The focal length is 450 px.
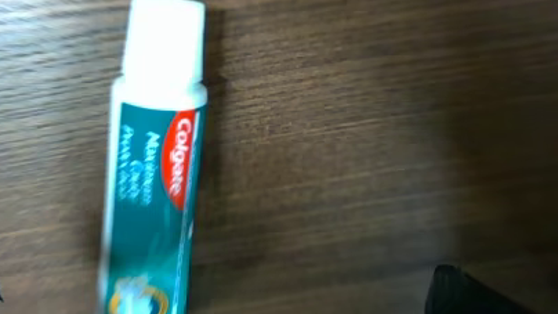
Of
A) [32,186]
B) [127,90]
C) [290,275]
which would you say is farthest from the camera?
[290,275]

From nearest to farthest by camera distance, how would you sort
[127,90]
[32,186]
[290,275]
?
[127,90] < [32,186] < [290,275]

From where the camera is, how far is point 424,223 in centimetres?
13.7

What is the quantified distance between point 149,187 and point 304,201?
0.153 ft

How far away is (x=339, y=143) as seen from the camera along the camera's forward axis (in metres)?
0.12

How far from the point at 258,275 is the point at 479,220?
0.215 ft

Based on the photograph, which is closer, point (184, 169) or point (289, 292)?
point (184, 169)

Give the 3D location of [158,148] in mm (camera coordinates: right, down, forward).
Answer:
(-27, -2, 97)

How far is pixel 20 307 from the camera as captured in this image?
0.414ft

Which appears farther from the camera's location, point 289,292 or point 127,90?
point 289,292

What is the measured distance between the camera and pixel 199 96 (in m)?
0.10

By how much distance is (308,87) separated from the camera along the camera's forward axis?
11.9 cm

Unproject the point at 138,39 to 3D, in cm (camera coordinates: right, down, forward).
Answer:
(-3.0, -2.5, 9.2)

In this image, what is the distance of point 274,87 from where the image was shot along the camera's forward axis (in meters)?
0.12

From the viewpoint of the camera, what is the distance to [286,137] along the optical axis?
0.12 metres

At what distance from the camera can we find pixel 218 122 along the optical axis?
0.387 ft

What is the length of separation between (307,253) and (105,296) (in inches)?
2.26

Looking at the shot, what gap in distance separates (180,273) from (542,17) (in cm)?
11.4

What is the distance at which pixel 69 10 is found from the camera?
0.338ft

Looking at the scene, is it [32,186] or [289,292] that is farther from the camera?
[289,292]

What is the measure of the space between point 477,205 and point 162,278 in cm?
9.1

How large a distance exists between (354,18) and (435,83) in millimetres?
28

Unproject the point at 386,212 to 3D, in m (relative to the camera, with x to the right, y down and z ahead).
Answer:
(0.030, 0.015, 0.134)
